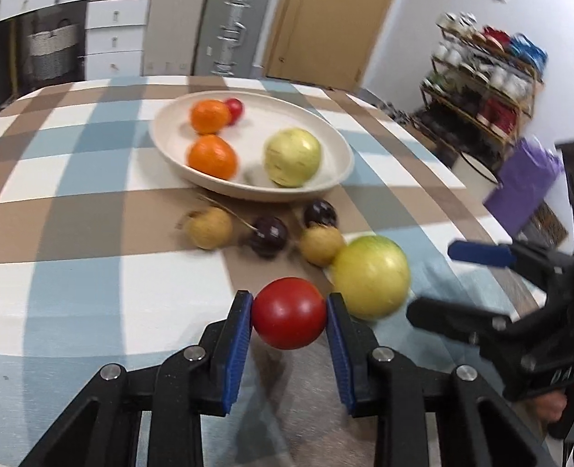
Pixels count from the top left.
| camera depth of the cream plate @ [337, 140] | 0.301 metres |
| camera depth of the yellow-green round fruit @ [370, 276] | 0.155 metres |
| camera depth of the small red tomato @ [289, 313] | 0.106 metres |
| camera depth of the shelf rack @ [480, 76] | 1.104 metres |
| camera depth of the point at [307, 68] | 2.595 metres |
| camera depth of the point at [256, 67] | 2.388 metres |
